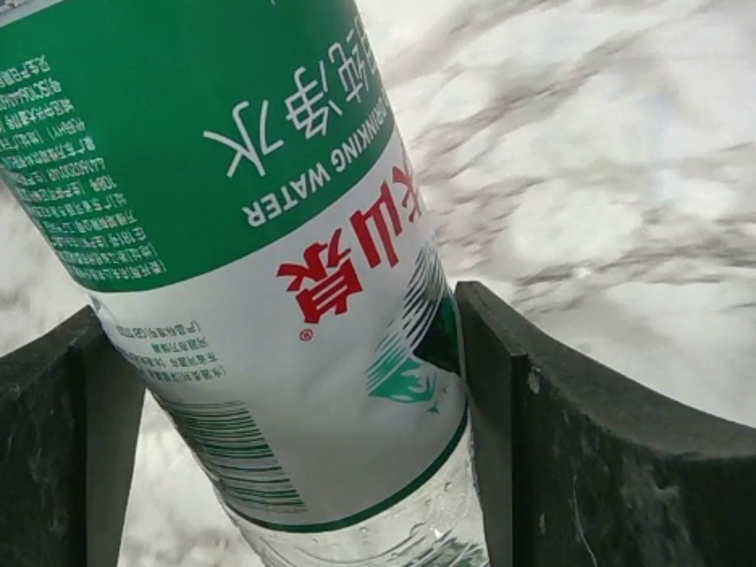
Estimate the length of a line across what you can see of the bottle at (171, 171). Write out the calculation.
Real span ≈ 5.4 cm
Edge pixels: (54, 251), (368, 39)
Span in the image = √((368 − 54)² + (251 − 39)²) = 379 px
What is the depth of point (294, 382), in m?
0.101
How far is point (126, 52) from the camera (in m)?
0.080
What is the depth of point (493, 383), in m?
0.109
